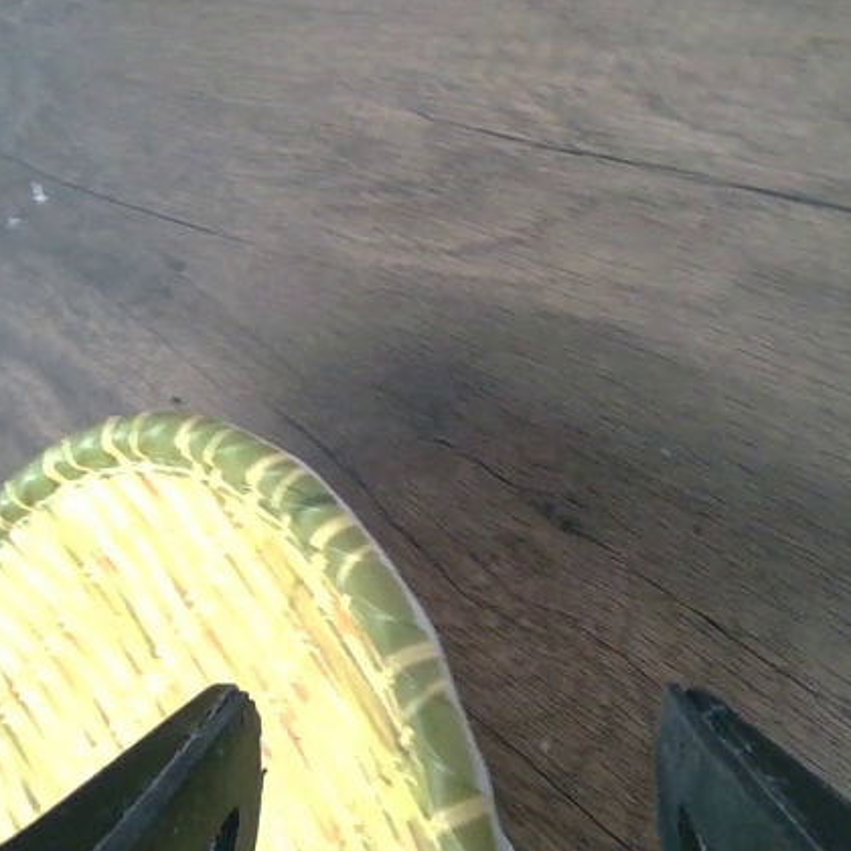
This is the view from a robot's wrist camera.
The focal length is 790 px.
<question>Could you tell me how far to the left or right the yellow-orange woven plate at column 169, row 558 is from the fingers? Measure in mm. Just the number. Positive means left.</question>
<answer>56</answer>
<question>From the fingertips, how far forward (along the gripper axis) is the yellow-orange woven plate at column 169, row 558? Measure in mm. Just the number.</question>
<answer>57</answer>
